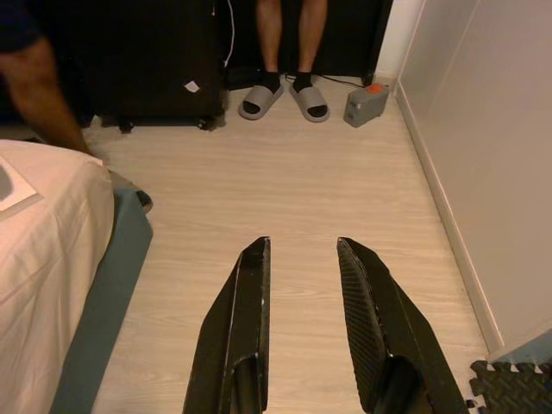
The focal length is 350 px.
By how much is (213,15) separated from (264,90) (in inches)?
16.67

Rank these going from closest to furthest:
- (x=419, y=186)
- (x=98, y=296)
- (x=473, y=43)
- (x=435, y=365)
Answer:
(x=435, y=365), (x=98, y=296), (x=473, y=43), (x=419, y=186)

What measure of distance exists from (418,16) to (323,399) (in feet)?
4.286

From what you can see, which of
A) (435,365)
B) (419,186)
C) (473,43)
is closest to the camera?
(435,365)

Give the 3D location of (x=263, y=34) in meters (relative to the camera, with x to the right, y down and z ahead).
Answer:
(-0.048, -0.631, 1.321)

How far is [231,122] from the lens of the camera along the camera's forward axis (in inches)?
55.68

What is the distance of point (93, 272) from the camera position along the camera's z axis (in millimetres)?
690

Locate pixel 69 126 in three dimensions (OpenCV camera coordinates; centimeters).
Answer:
(-57.4, -21.6, 98.7)

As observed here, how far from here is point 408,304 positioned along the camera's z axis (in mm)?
79

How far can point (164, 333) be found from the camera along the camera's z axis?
848mm

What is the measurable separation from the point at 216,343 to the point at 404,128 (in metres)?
1.473

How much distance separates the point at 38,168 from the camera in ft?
2.168

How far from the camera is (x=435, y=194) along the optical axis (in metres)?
1.120

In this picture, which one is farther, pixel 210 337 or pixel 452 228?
pixel 452 228

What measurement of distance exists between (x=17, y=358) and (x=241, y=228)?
62.9 cm

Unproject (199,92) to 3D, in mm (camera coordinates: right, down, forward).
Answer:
(-267, -388, 1242)

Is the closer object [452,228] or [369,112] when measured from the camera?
[452,228]

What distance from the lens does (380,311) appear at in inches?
2.97

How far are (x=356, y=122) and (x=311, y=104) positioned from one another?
0.190 meters

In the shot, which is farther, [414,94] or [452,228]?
[414,94]

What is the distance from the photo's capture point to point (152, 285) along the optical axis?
3.055 feet

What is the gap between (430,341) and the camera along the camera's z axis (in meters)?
0.071

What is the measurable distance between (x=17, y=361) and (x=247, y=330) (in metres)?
0.601
